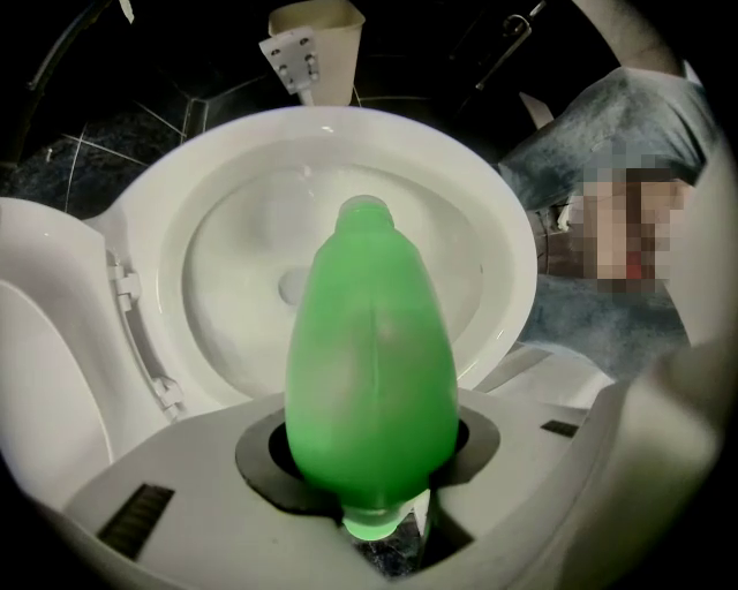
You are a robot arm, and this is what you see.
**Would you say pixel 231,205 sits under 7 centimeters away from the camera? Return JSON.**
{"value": false}

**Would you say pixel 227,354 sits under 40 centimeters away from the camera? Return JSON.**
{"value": true}

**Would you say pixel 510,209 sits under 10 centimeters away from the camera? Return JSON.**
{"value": false}

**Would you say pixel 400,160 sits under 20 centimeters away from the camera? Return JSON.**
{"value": true}

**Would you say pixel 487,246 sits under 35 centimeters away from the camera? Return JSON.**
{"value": true}

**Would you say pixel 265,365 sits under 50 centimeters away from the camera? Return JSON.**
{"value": true}

